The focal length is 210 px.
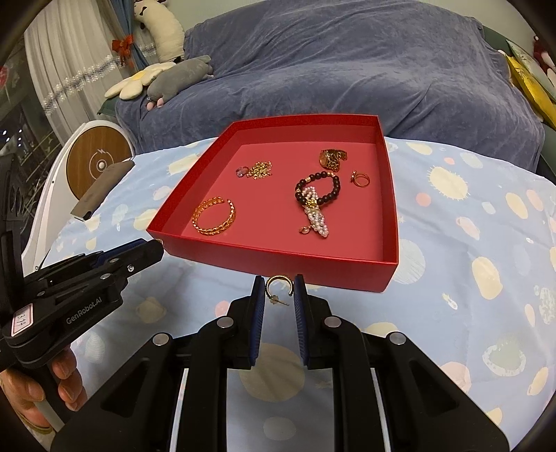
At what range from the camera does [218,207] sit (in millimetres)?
271

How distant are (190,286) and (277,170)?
19.2 centimetres

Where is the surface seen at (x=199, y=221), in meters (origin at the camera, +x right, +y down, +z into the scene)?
(-0.101, -0.006, 0.262)

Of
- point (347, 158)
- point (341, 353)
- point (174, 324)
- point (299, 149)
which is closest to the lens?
point (341, 353)

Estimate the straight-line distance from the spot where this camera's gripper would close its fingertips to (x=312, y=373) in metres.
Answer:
0.079

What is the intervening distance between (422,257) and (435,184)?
0.396 ft

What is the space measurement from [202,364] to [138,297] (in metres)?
0.210

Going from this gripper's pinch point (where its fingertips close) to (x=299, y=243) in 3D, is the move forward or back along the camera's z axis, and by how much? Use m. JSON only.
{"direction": "forward", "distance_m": 0.082}

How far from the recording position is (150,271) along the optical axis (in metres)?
0.226

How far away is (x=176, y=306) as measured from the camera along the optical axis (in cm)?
19.0

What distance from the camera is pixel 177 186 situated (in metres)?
0.243

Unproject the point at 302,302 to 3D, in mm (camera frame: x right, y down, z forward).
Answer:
(11, 35, 93)

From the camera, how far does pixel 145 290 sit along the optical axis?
0.685ft

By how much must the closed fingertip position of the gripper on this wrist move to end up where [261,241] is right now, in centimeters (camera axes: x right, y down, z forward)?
(-1.8, -2.0, 9.4)

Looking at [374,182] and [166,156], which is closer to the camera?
[374,182]

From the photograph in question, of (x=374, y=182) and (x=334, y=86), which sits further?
(x=334, y=86)

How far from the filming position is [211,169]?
30.0 cm

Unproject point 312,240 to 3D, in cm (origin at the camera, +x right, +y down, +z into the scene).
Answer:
(3.4, 1.4, 21.0)

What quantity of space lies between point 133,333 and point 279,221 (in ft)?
0.696

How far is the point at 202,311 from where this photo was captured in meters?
0.183

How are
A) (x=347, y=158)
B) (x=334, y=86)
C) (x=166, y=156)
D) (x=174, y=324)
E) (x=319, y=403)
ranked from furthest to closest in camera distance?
(x=334, y=86)
(x=166, y=156)
(x=347, y=158)
(x=174, y=324)
(x=319, y=403)

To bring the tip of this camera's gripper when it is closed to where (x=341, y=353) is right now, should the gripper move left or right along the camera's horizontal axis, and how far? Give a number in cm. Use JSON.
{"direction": "right", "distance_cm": 2.0}

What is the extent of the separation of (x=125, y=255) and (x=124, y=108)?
4.270 feet

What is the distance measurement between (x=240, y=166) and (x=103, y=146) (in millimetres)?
1069

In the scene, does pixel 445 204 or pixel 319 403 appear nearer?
pixel 319 403

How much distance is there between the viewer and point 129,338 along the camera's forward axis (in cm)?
17.0

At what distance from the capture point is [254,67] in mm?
916
